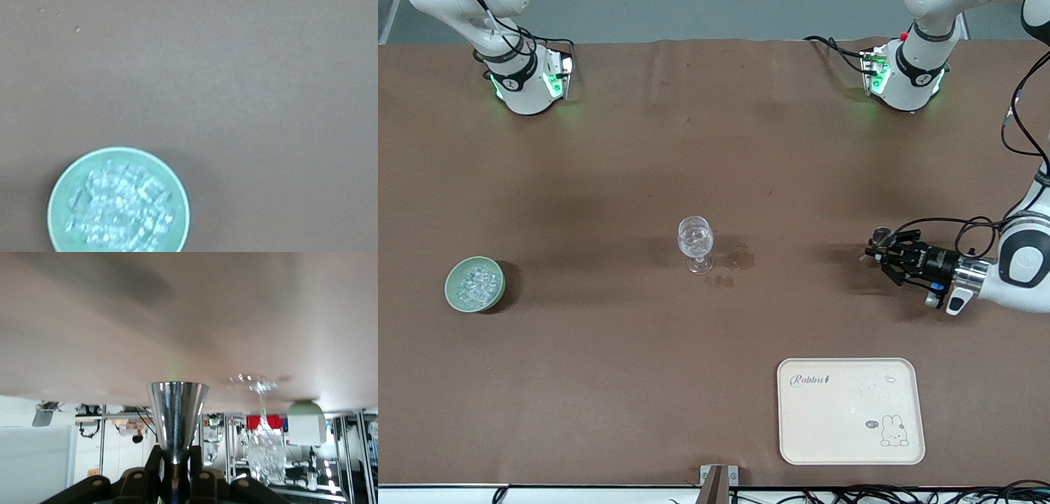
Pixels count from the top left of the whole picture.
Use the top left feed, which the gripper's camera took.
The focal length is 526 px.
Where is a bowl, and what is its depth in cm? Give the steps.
Location: (119, 217)
Opposite edges: (48, 218), (189, 218)
Span in the image = 189 − 48 = 141 px
True span ≈ 13.9 cm
Depth = focal length × true span ÷ span in the image = 526 × 13.9 ÷ 141 = 51.9 cm
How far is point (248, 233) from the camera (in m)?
0.55
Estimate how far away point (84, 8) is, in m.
0.52
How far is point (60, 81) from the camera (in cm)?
53.4
